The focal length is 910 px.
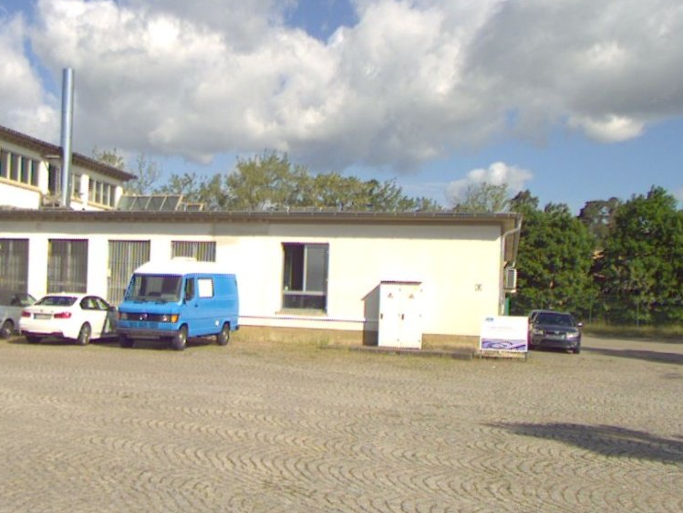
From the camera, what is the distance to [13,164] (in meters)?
34.5

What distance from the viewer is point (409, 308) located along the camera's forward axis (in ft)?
94.8

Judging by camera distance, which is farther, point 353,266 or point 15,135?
point 15,135

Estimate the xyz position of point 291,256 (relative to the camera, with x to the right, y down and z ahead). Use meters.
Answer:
(-1.77, -0.02, 31.31)

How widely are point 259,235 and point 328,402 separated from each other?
56.6ft

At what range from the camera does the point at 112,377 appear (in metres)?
14.9

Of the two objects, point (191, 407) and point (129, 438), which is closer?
point (129, 438)

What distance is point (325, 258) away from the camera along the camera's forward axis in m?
30.0

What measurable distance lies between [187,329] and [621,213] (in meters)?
61.5

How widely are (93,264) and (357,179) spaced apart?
49.6 m

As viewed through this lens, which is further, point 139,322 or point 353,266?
point 353,266

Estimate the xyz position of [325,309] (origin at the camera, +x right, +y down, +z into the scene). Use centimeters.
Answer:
(-60, 169, 2991)

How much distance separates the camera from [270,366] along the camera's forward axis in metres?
19.5

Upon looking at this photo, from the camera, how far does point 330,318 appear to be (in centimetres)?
2976

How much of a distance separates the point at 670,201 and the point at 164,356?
65.5 meters

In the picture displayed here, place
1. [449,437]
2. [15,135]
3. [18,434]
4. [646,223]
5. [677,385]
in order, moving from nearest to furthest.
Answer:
[18,434] < [449,437] < [677,385] < [15,135] < [646,223]

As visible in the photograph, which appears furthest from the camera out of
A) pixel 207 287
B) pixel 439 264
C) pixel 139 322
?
pixel 439 264

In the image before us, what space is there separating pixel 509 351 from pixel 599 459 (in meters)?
18.9

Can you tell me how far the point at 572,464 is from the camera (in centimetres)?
996

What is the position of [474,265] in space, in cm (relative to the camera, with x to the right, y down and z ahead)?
(398, 27, 2910)

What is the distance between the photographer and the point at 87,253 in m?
31.3

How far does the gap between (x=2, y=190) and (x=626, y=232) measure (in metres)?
57.1

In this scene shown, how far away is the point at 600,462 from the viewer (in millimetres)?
10189
